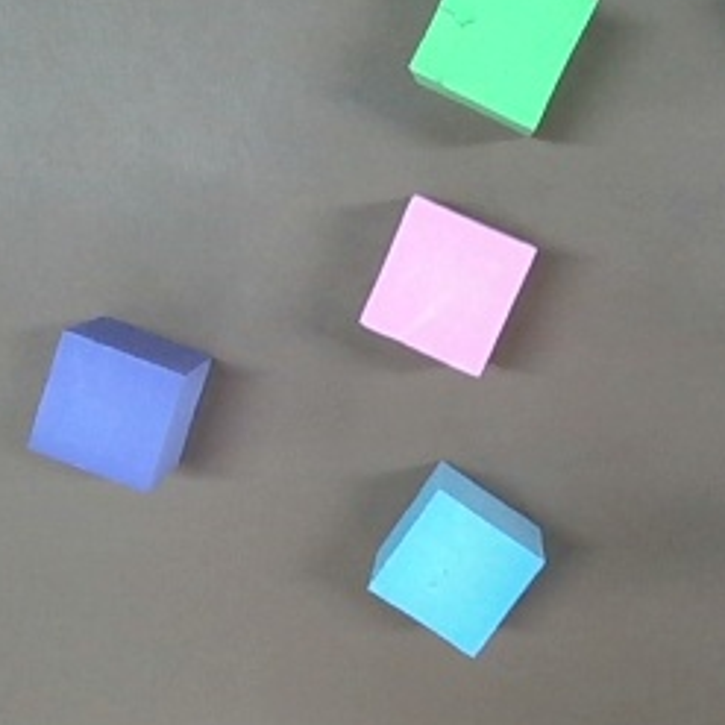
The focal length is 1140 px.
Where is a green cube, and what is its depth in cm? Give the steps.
Position in the image: (512, 19)
Opposite edges: (442, 5), (566, 66)
Apparent size = sqrt((566 - 442)^2 + (66 - 5)^2) = 138 px
Physical size ≈ 5.8 cm
Depth = focal length * physical size / apparent size = 1140 * 5.8 / 138 = 47.9 cm
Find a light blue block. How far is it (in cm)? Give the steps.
Position in the image: (459, 562)
Opposite edges: (418, 620), (497, 504)
Apparent size = sqrt((497 - 418)^2 + (620 - 504)^2) = 140 px
Physical size ≈ 6.7 cm
Depth = focal length * physical size / apparent size = 1140 * 6.7 / 140 = 54.6 cm
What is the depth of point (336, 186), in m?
0.552
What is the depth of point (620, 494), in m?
0.579
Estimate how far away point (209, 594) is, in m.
0.603
